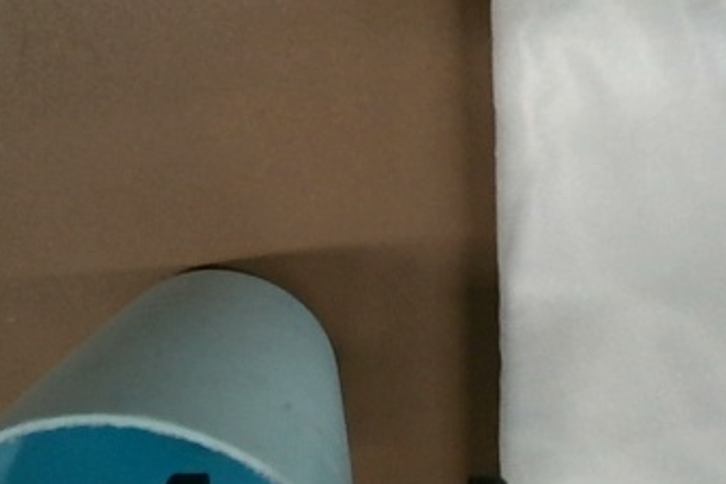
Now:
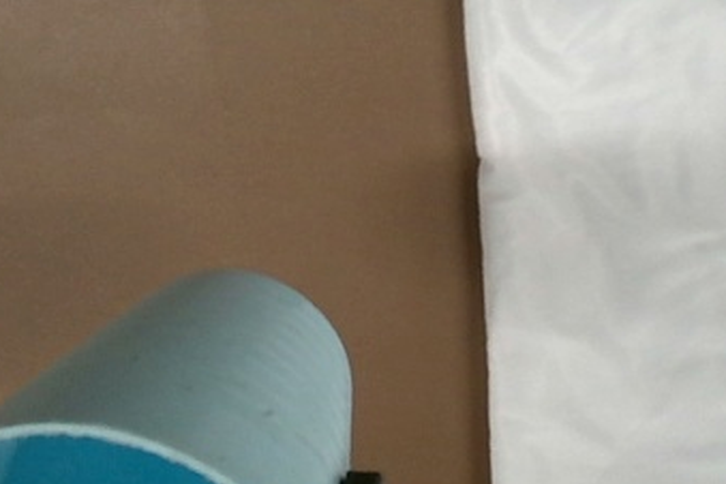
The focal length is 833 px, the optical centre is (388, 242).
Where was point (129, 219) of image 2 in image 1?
out of view
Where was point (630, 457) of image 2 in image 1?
out of view
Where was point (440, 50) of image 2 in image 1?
out of view
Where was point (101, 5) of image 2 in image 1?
out of view
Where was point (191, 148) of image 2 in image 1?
out of view
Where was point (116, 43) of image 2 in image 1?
out of view
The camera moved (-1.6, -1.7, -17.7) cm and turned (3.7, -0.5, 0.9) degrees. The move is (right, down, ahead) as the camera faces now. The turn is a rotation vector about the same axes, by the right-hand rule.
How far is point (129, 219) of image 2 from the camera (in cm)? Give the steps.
Match in image 1: out of view, so can't triangulate
Depth ≈ 36.6 cm
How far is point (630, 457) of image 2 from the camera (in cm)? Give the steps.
Match in image 1: out of view, so can't triangulate
Depth ≈ 38.3 cm
